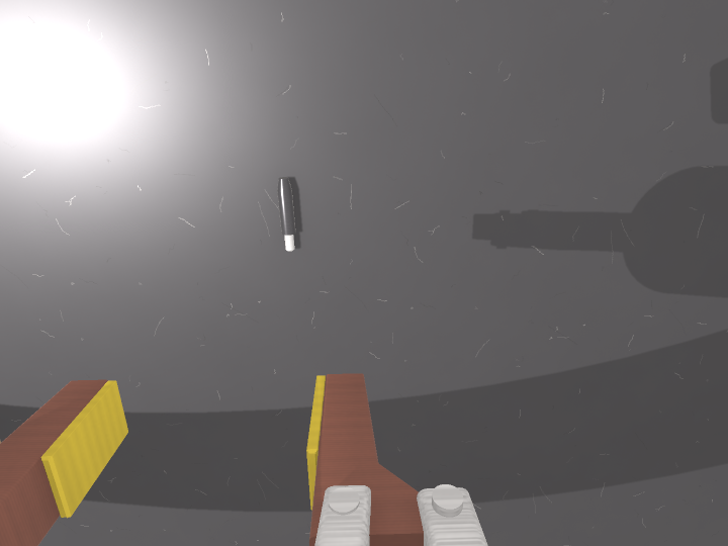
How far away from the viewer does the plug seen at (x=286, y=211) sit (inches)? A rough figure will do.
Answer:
11
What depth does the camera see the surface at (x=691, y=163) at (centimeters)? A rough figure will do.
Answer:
27
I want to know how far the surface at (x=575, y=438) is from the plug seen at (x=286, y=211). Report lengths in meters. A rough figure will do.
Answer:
0.27
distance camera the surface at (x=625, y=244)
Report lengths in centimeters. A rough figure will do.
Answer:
29
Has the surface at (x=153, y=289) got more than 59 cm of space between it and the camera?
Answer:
no
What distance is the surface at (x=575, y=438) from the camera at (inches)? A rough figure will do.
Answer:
14
